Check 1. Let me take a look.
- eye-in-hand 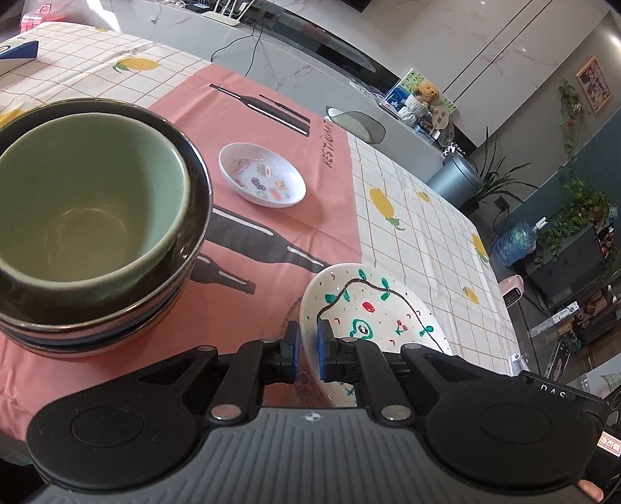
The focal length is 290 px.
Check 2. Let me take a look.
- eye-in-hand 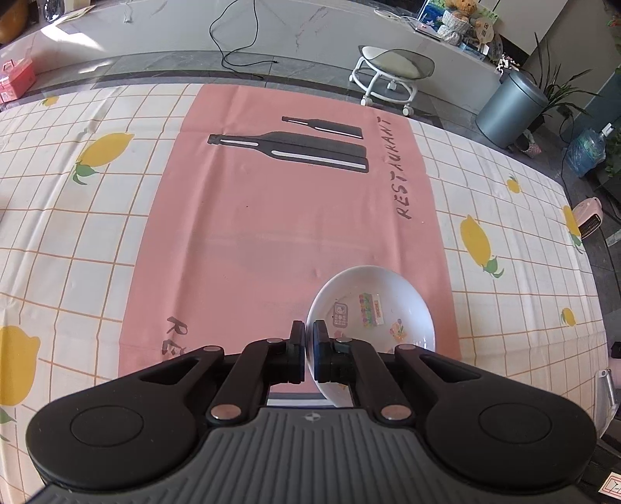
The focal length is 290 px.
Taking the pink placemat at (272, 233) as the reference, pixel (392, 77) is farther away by 26.2 inches.
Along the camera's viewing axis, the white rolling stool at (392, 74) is 35.3 inches out.
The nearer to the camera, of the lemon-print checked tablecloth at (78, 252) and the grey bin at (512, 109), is the lemon-print checked tablecloth.
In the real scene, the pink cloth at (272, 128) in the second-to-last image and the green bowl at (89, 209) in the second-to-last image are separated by 11.9 inches, point to point.
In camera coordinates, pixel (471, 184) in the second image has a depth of 13.4 inches.
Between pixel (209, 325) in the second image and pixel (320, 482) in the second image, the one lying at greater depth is pixel (209, 325) in the second image.
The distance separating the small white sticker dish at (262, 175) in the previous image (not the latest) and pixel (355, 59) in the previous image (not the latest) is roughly 59.7 inches.
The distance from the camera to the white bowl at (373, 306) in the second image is 7.3 inches.
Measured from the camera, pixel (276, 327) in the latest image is 8.4 inches away.
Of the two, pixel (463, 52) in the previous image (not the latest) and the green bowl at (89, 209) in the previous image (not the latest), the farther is pixel (463, 52) in the previous image (not the latest).
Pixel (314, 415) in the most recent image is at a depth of 2.3 inches.
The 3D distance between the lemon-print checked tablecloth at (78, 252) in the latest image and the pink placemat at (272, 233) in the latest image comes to 7.1 inches.
